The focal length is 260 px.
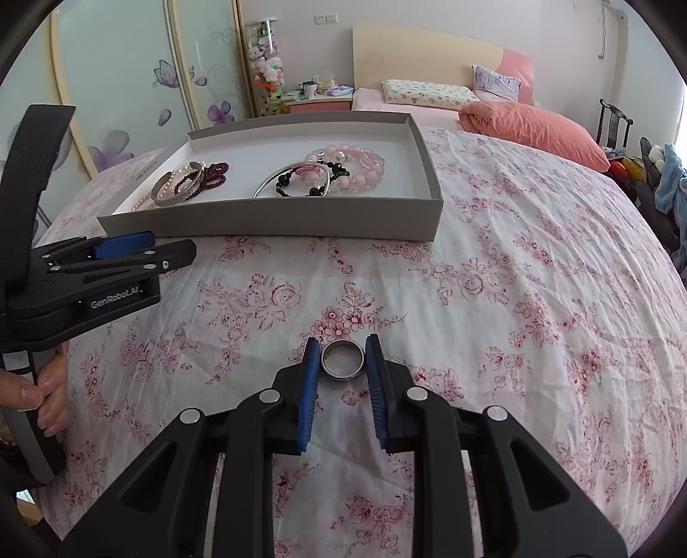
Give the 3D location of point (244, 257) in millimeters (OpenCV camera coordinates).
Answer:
(-68, -14, 174)

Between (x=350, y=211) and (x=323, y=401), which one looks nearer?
(x=323, y=401)

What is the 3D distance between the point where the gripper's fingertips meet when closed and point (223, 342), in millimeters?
67

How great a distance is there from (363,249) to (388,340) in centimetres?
6.6

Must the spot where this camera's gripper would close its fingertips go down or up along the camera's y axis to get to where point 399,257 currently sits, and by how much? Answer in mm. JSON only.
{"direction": "up", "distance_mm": 50}

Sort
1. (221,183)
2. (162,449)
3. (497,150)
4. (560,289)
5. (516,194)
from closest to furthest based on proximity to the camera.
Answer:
(162,449) → (560,289) → (516,194) → (221,183) → (497,150)

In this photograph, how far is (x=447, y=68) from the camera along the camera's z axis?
1.406 metres

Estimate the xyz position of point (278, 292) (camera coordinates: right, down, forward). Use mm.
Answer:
(-38, 8, 154)

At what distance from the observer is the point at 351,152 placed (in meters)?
0.246

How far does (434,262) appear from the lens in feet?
0.535

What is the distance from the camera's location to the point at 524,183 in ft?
0.760

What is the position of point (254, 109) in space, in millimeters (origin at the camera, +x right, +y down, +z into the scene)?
(-761, -1462, 1864)

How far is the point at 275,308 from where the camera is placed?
147mm

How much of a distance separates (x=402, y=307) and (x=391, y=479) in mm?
89

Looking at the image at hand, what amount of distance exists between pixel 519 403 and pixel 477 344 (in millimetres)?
41

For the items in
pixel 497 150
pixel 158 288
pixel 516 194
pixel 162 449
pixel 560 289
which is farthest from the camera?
pixel 497 150

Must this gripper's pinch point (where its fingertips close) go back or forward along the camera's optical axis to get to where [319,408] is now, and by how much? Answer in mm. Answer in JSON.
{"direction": "back", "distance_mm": 19}

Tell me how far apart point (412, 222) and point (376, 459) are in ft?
0.438

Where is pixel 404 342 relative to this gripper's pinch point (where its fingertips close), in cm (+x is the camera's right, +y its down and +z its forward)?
(3.0, -0.4, 0.0)

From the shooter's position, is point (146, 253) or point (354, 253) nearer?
point (146, 253)

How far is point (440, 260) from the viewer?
16.3cm

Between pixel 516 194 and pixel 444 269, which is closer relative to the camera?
pixel 444 269

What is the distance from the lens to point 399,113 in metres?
0.275

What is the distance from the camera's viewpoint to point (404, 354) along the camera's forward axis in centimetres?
12.5

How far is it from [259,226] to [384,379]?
13.6cm

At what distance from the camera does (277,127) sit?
30.5 centimetres

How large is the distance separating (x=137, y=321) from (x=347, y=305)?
5.81 inches
